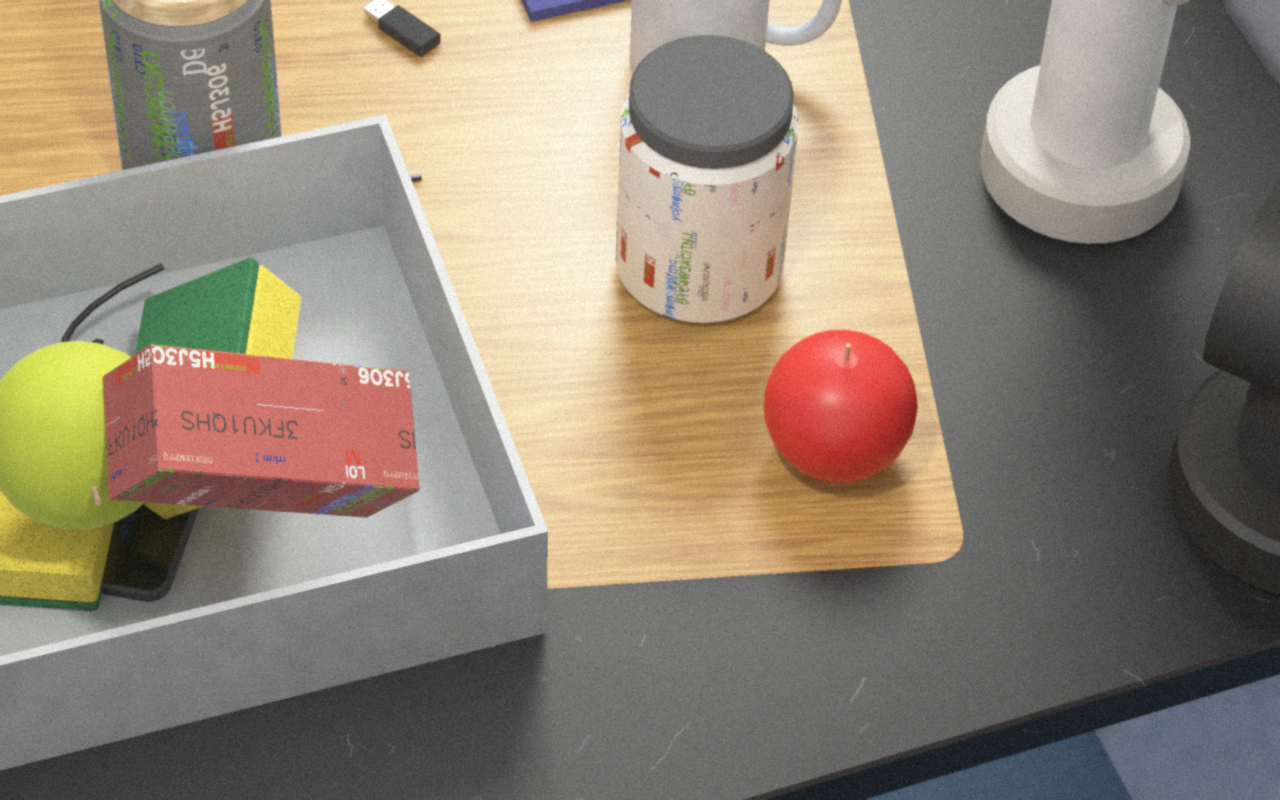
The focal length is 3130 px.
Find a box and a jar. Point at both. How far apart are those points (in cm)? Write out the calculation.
Box: at (258, 433), depth ~ 130.5 cm
Jar: at (705, 178), depth ~ 143.4 cm
Gap across the image ~ 22.1 cm
Depth gap = 143.4 - 130.5 = 12.9 cm
Total distance = sqrt(gap across the image**2 + depth gap**2) = sqrt(22.1**2 + 12.9**2) = 25.6 cm
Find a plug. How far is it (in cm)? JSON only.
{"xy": [403, 27], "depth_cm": 162.8}
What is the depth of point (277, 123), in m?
1.53
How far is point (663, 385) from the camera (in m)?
1.49
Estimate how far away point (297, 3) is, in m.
1.65
